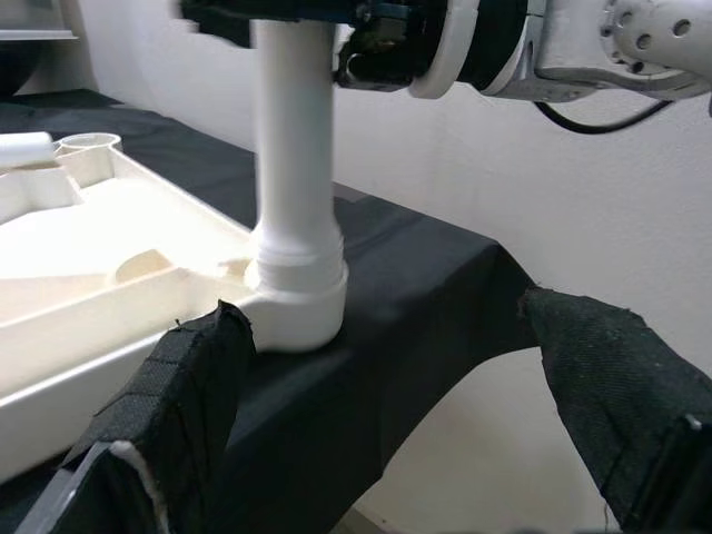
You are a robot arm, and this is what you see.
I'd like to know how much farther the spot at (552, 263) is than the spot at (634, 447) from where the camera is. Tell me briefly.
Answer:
By about 36.4 centimeters.
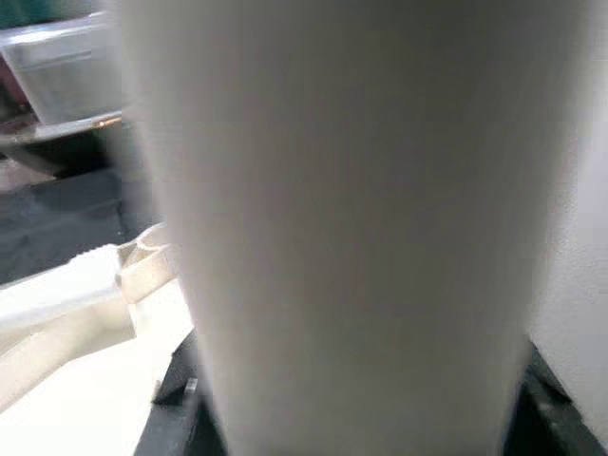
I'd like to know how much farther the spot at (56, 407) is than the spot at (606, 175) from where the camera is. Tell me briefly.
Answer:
By about 4.5 centimeters.
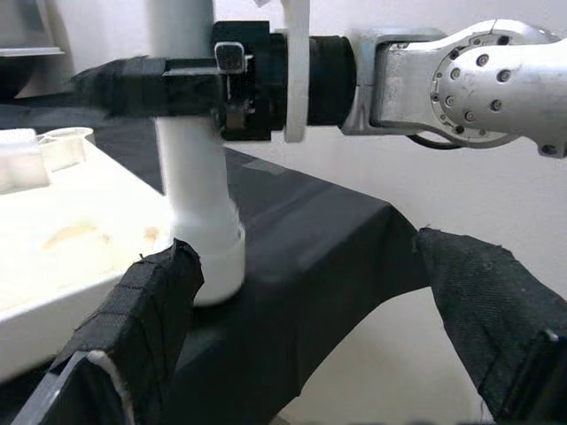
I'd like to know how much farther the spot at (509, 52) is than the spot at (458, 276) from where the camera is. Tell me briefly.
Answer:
By about 7.0 centimeters.
